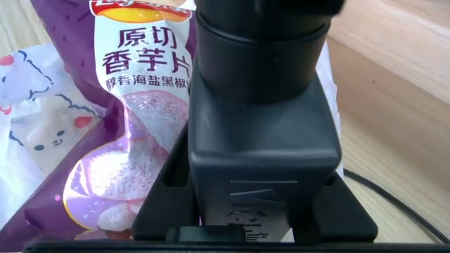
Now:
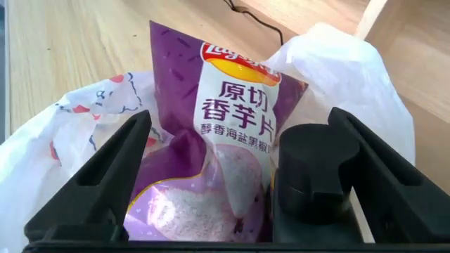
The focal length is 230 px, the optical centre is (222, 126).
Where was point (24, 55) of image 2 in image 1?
out of view
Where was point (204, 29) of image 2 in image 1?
out of view
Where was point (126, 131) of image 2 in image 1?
on the gripper
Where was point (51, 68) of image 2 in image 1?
out of view
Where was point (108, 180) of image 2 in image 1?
on the gripper
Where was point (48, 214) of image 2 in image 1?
on the gripper
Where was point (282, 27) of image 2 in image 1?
out of view
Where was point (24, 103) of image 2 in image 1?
out of view
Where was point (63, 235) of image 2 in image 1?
on the gripper
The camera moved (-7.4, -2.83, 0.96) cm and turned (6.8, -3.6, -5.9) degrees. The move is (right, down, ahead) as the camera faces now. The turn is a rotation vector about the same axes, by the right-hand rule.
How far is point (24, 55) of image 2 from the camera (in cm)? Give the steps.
Same point in image 1: out of view, so can't triangulate
Estimated depth ≈ 35.4 cm
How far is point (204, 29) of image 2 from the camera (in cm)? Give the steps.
Same point in image 1: out of view, so can't triangulate
Estimated depth ≈ 53.5 cm
